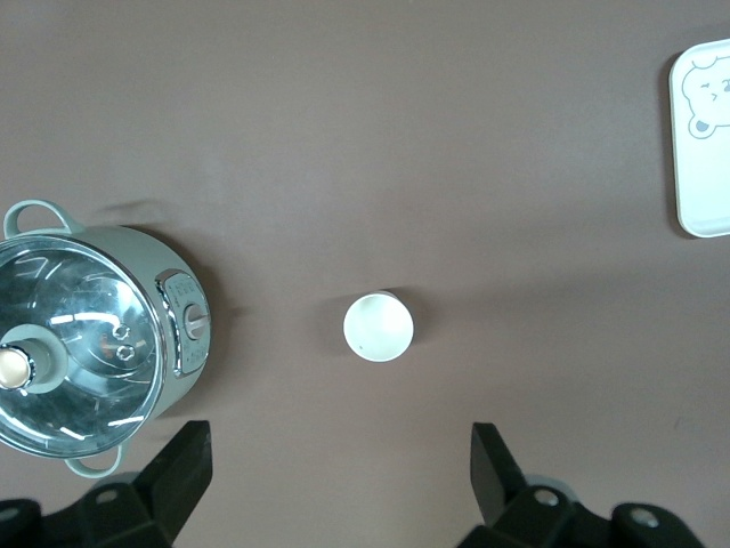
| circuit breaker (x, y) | circuit breaker not found |
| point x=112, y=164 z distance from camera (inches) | 22.1 |
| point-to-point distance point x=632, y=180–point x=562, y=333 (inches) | 8.1 |
